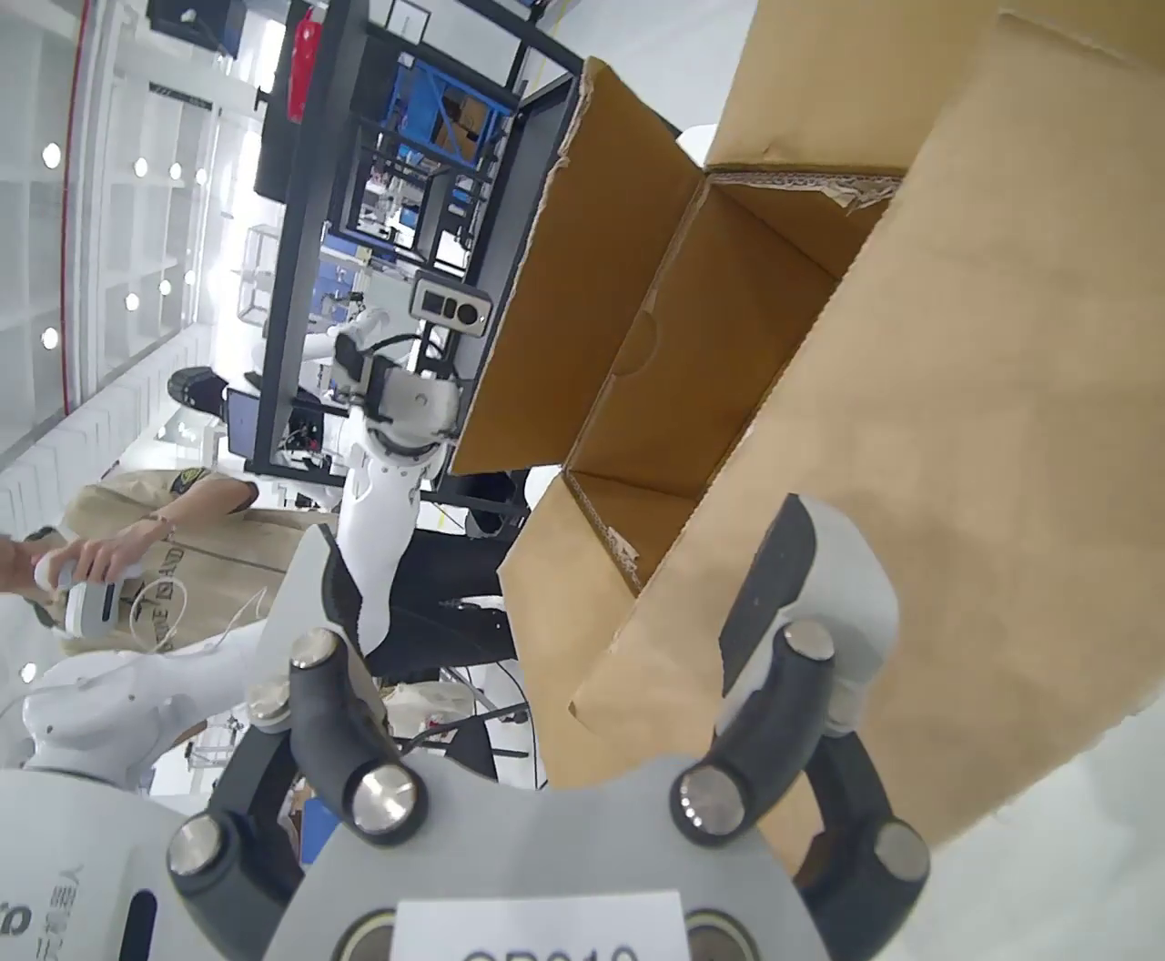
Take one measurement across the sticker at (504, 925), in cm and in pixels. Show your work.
Real size ≈ 3.2 cm
Endpoints: (396, 925), (684, 925)
Size in pixels = 684 − 396 = 288 px
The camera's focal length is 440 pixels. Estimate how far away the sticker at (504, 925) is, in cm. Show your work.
Depth = focal length × real size / size in pixels = 440 × 3.2 / 288 = 4.9 cm
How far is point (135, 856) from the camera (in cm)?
30.1
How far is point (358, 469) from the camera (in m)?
0.465
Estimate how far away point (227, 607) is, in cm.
77.4
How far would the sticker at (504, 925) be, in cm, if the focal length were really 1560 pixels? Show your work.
Depth = focal length × real size / size in pixels = 1560 × 3.2 / 288 = 17.3 cm
